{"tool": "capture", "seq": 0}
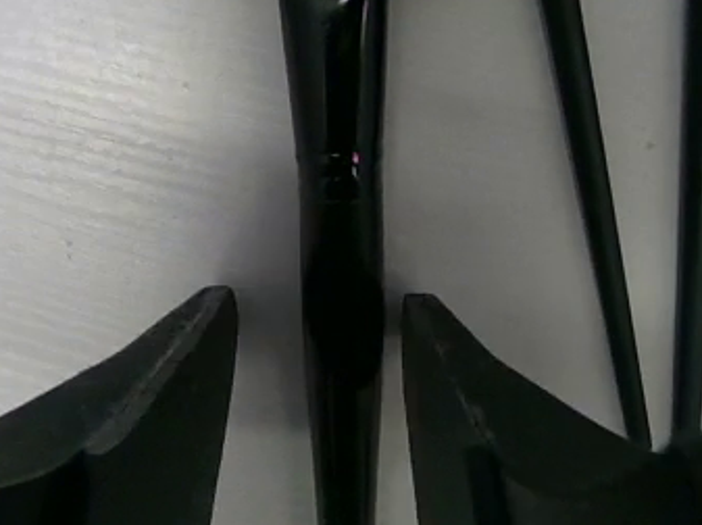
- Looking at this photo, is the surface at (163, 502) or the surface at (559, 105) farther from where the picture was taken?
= surface at (559, 105)
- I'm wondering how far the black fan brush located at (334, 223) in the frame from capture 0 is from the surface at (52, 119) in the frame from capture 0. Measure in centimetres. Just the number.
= 5.1
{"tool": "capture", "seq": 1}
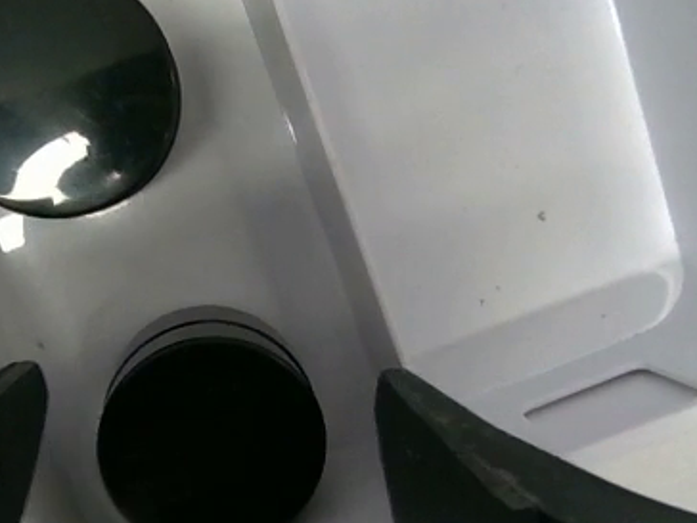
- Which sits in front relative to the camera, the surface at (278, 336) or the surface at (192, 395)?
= surface at (192, 395)
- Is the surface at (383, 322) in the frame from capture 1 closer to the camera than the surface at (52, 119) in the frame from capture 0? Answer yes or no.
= No
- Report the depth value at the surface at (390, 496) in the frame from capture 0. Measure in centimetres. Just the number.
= 16.7
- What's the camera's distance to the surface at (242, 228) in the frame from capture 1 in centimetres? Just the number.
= 17.0
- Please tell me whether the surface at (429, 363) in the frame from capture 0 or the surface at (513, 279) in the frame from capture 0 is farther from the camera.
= surface at (513, 279) in the frame from capture 0
